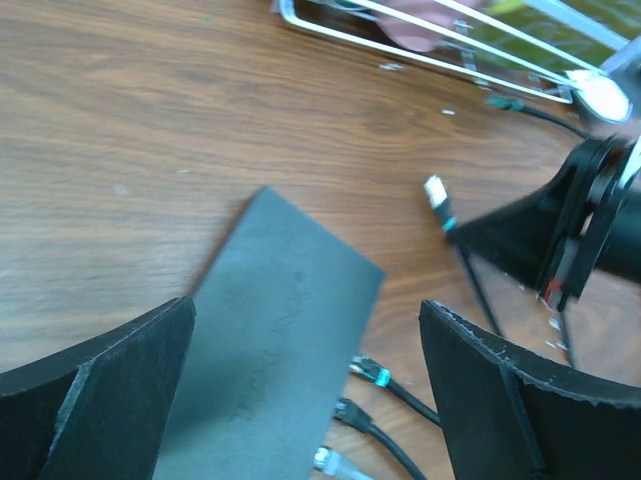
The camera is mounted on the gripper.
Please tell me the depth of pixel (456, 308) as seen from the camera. 0.317 meters
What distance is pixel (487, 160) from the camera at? 0.385 meters
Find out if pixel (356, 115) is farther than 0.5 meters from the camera No
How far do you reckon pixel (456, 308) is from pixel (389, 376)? 0.097 meters
